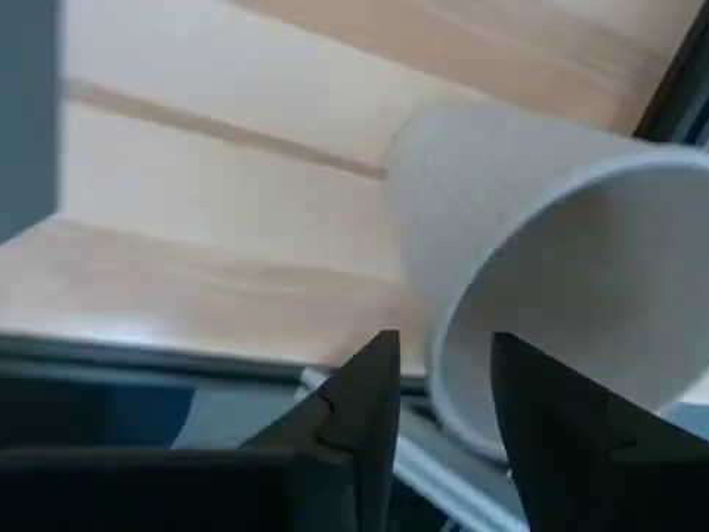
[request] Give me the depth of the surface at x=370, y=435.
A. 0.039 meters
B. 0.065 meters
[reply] B. 0.065 meters
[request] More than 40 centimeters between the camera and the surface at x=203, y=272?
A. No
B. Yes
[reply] A. No
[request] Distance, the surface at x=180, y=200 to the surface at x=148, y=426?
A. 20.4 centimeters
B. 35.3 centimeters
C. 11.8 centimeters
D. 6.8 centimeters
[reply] C. 11.8 centimeters
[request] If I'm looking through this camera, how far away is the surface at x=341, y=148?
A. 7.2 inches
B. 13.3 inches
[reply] A. 7.2 inches
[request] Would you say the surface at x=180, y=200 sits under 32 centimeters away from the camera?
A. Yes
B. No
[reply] A. Yes
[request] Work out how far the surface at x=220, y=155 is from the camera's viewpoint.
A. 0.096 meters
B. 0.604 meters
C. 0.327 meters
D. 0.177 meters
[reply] D. 0.177 meters
